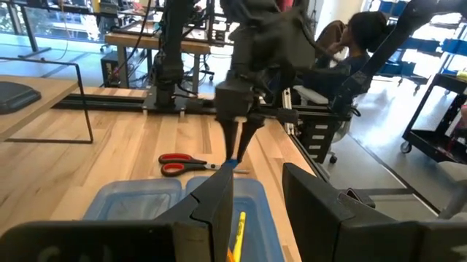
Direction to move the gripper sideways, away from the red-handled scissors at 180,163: right.
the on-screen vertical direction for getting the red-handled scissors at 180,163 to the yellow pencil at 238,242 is down
